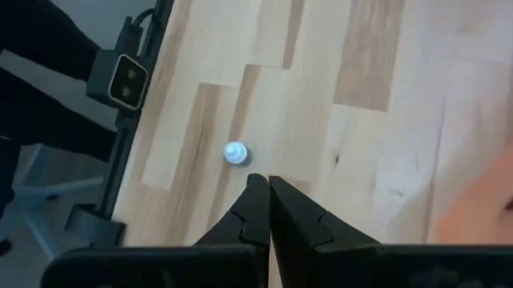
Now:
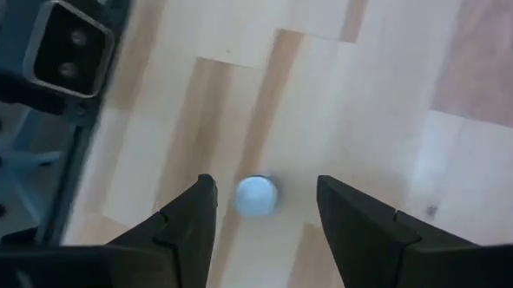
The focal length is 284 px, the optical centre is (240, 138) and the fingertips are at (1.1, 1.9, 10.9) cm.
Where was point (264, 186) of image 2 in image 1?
[241, 146]
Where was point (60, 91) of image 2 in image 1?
[122, 104]
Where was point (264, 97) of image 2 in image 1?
[239, 103]
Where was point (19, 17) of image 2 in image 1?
[103, 64]
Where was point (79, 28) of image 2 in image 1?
[132, 68]
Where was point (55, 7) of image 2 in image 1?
[122, 57]
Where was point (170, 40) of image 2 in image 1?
[182, 73]
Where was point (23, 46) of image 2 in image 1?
[107, 79]
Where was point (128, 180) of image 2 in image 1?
[158, 159]
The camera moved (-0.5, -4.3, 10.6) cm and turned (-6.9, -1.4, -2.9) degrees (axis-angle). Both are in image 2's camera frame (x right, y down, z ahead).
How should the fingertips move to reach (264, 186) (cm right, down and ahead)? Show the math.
In image 1: (241, 146)
Lens distortion: small
Without the rotation = (241, 146) rotated by (6.9, 1.4, 2.9) degrees = (248, 112)
Parallax in y = 112 - 186 = -74 px
Pixels from centre = 112 - 138 = -26 px
Depth = (focal length × move down - pixels from centre × move ahead) / parallax = (284 × (-4.3) - (-26) × 10.6) / (-74) = (-1221.2 - (-275.6)) / (-74) = -945.6 / (-74) = 12.8 cm
Right of the camera = (x - centre x) × depth / focal length = (264 - 240) × 12.8 / 284 = 1.1 cm
Down from the camera = (y - centre y) × depth / focal length = (186 - 138) × 12.8 / 284 = 2.2 cm
Offset = (right, down, depth) - fingertips = (1.1, 2.2, 12.8) - (1.1, 1.9, 10.9) = (0.0, 0.3, 1.9) cm
Is that point where the fingertips would close? no
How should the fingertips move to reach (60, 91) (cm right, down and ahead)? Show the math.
In image 1: (122, 104)
Lens distortion: small
Without the rotation = (122, 104) rotated by (6.9, 1.4, 2.9) degrees = (130, 63)
Parallax in x = 130 - 60 = 70 px
Pixels from centre = 130 - 240 = -110 px
Depth = (focal length × move right - pixels from centre × move ahead) / parallax = (284 × (-0.5) - (-110) × 10.6) / 70 = (-142 - (-1166)) / 70 = 1024 / 70 = 14.6 cm
Right of the camera ≈ -9.4 cm
Down from the camera ≈ -2.5 cm
Offset = (right, down, depth) - fingertips = (-9.4, -2.5, 14.6) - (1.1, 1.9, 10.9) = (-10.5, -4.4, 3.7) cm
Is that point where the fingertips would close? no
